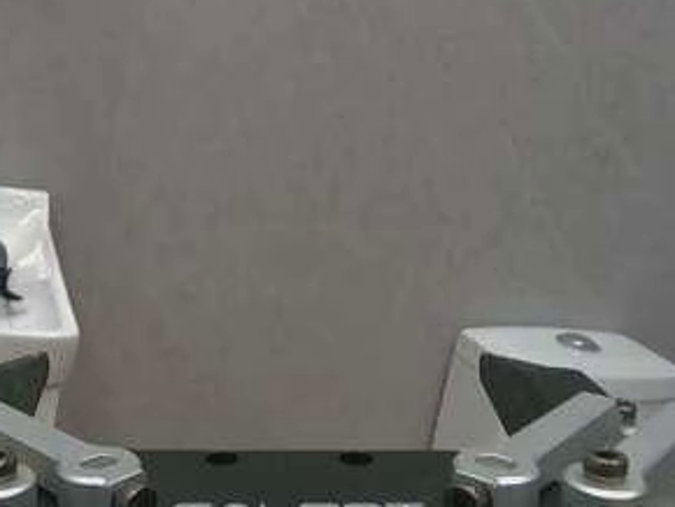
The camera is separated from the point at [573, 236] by 1.5 m.
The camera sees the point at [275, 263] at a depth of 1.4 m.
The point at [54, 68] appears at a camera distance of 1.2 m.
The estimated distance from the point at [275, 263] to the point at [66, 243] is 0.3 m.
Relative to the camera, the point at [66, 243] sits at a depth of 1.2 m.
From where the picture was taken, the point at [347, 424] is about 1.5 m away.
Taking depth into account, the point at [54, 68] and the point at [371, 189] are 0.5 m apart.
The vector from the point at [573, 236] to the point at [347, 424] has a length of 0.5 m.
